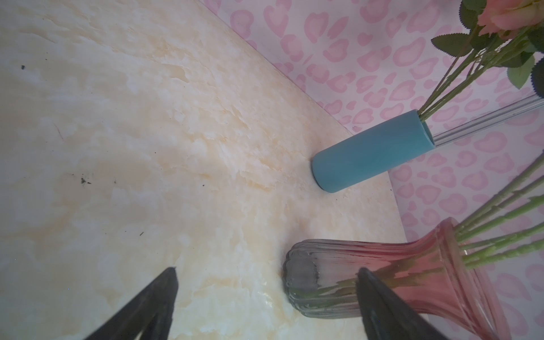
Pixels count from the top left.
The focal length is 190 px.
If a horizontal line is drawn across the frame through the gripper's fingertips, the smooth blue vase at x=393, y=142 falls above it.
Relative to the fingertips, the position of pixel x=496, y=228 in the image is higher.
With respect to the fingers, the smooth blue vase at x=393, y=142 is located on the right.
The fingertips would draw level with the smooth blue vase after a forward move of 25.3 centimetres.
